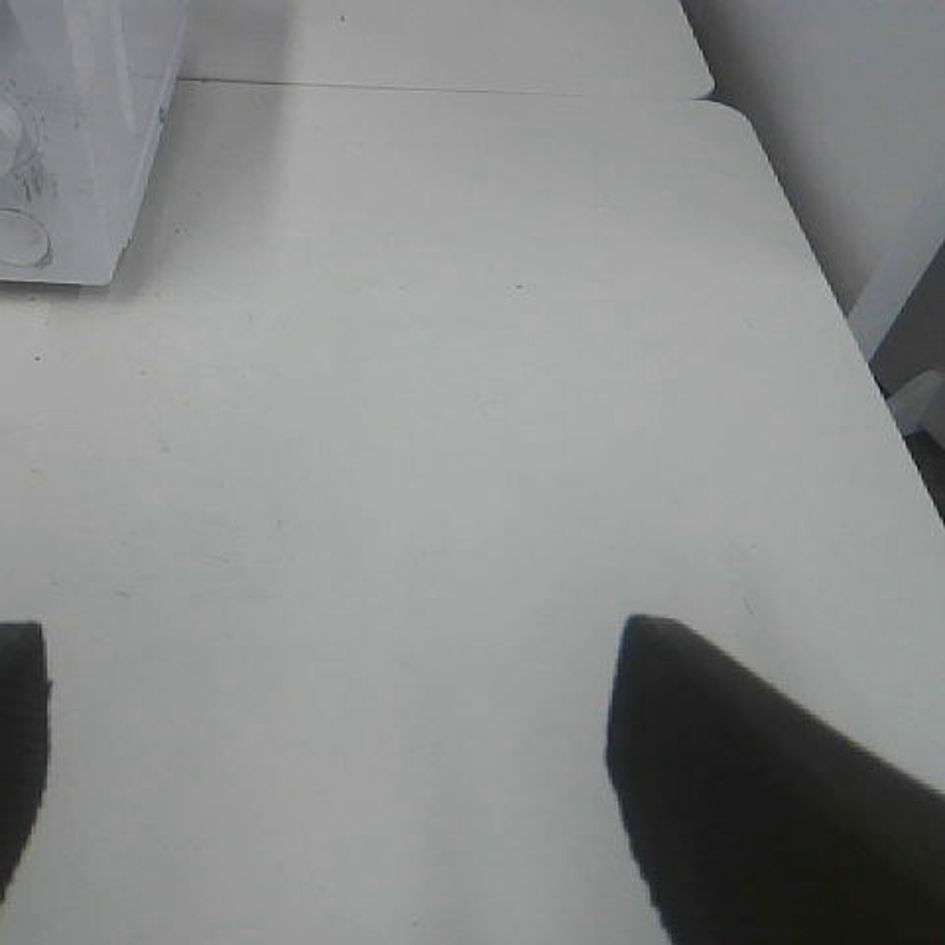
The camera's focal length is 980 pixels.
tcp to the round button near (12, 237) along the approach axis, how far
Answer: 403 millimeters
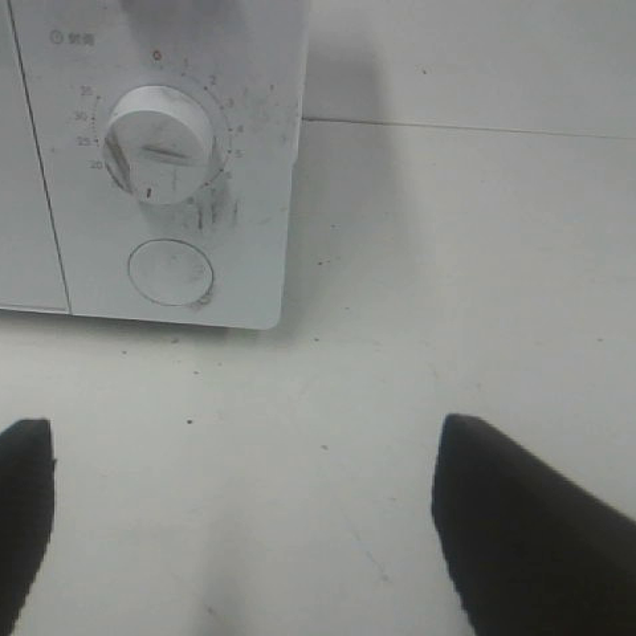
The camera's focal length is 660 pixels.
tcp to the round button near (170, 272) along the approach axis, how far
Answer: 158 millimeters
